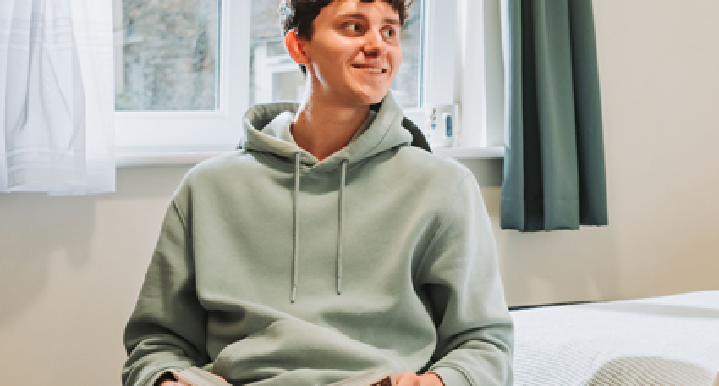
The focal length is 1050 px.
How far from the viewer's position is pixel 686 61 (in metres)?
2.91

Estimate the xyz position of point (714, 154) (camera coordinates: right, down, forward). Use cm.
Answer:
(103, -11, 295)

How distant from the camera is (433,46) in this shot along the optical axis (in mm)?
2719

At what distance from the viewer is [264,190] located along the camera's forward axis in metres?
1.53

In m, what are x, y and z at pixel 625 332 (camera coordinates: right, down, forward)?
(0.44, 0.23, 1.71)

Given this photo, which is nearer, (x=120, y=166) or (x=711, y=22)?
(x=120, y=166)

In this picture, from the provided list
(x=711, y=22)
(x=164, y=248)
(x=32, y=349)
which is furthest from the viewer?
(x=711, y=22)

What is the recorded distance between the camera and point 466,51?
106 inches

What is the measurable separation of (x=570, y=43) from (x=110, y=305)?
1.27 metres

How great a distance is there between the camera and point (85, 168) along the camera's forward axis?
7.11 ft

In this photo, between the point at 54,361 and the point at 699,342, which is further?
the point at 54,361

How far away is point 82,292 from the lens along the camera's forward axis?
7.53 ft

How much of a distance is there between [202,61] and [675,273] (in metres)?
1.43

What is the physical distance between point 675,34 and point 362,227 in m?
1.73

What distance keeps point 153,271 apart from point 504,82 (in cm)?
134

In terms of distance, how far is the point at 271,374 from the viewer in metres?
1.39

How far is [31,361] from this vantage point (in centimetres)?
226

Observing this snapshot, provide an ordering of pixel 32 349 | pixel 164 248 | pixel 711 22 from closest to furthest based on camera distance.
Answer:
1. pixel 164 248
2. pixel 32 349
3. pixel 711 22

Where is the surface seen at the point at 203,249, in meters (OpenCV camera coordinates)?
(-0.21, 0.08, 1.48)

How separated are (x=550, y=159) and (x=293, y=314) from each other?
1.26 m

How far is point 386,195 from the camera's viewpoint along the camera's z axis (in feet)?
4.99

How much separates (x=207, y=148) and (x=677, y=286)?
1.38 metres
